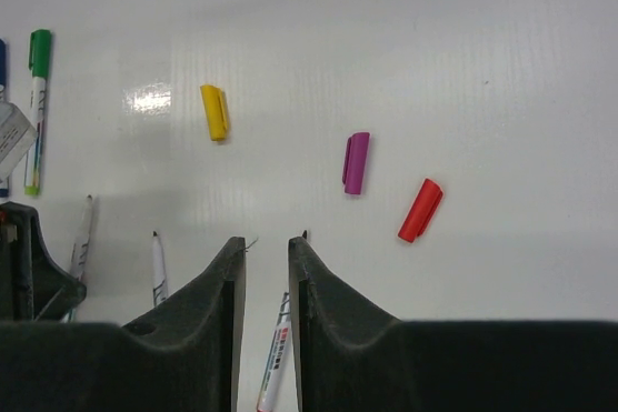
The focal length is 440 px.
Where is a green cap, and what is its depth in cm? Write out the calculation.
Pixel: (41, 38)
Edges: (38, 76), (41, 28)
Span in the image = √((41 − 38)² + (76 − 28)²) = 48 px
Actual span ≈ 4.1 cm
Depth = focal length × actual span / span in the image = 440 × 4.1 / 48 = 37.6 cm
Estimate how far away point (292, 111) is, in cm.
31.2
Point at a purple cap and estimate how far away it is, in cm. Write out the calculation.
Pixel: (357, 144)
Edges: (349, 194), (359, 132)
Span in the image = √((359 − 349)² + (194 − 132)²) = 63 px
Actual span ≈ 4.1 cm
Depth = focal length × actual span / span in the image = 440 × 4.1 / 63 = 28.6 cm
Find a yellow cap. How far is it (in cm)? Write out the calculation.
Pixel: (213, 97)
Edges: (211, 85), (222, 139)
Span in the image = √((222 − 211)² + (139 − 85)²) = 55 px
Actual span ≈ 4.1 cm
Depth = focal length × actual span / span in the image = 440 × 4.1 / 55 = 32.8 cm
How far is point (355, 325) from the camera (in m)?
0.075
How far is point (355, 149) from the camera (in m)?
0.290
